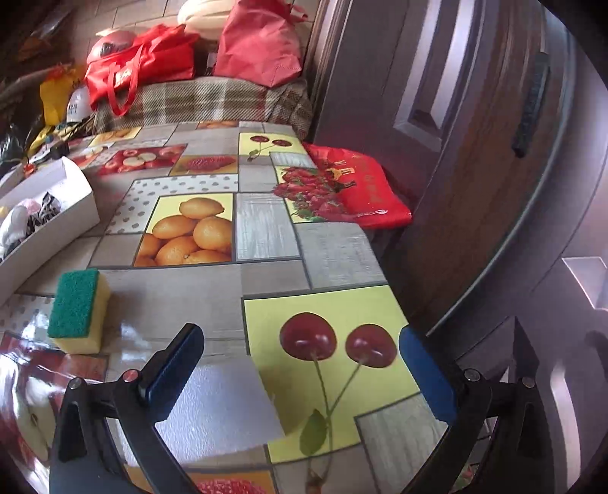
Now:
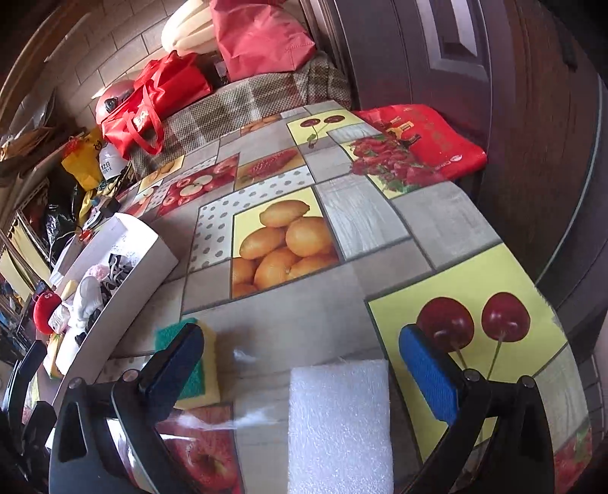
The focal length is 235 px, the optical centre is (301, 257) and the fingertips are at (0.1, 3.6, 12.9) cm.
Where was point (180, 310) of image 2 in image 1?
[87, 264]
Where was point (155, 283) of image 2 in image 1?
[74, 233]
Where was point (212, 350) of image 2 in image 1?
[104, 305]
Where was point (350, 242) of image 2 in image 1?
[245, 248]
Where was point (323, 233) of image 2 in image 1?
[226, 234]
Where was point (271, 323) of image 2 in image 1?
[159, 296]
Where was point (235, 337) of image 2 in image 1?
[126, 300]
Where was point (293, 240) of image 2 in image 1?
[199, 232]
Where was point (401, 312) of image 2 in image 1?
[271, 316]
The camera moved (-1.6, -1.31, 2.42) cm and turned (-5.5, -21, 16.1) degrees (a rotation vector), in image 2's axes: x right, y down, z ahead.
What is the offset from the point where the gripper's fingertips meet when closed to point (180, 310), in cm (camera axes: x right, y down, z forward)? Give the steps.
In image 1: (87, 264)
Lens distortion: too large to triangulate
Estimated depth ≈ 19.8 cm
Right of the camera ≈ -11.5 cm
Down from the camera ≈ 5.0 cm
Offset = (right, down, depth) - fingertips = (-11.5, 5.0, 19.8) - (0.1, 3.6, 12.9) = (-11.6, 1.4, 6.9) cm
If I closed now, would that point be between the fingertips? no
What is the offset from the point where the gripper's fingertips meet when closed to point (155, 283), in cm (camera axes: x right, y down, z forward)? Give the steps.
In image 1: (74, 233)
Lens distortion: too large to triangulate
Estimated depth ≈ 22.1 cm
Right of the camera ≈ -16.0 cm
Down from the camera ≈ 2.8 cm
Offset = (right, down, depth) - fingertips = (-16.0, 2.8, 22.1) - (0.1, 3.6, 12.9) = (-16.1, -0.8, 9.2) cm
If I closed now, would that point be between the fingertips? no
